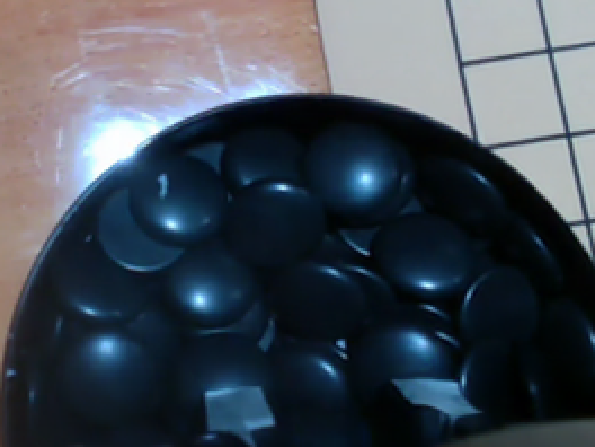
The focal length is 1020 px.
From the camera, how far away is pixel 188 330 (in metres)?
0.22

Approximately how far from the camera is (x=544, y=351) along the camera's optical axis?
228mm

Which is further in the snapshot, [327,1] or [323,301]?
[327,1]

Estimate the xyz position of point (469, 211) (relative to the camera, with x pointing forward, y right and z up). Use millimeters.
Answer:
(229, 37, 3)

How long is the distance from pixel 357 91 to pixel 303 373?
8.0 centimetres

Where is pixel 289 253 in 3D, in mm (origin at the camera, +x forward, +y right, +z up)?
(225, -2, -7)

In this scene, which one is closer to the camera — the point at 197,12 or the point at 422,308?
the point at 422,308

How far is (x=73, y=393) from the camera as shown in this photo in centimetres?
21.4

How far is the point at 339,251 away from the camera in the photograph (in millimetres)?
227

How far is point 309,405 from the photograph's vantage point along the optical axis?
226 mm

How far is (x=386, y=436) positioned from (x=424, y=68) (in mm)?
99

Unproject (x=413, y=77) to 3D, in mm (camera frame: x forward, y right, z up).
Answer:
(270, 30, 38)

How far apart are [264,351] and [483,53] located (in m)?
0.10

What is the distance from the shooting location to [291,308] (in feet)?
0.74

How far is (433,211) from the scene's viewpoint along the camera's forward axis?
0.758 feet

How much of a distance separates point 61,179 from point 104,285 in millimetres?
47

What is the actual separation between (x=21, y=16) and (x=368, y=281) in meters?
0.11

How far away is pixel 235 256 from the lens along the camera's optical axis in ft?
0.73

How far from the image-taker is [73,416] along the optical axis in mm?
214

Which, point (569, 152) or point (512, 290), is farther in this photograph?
point (569, 152)

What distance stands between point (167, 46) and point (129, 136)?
0.03 metres
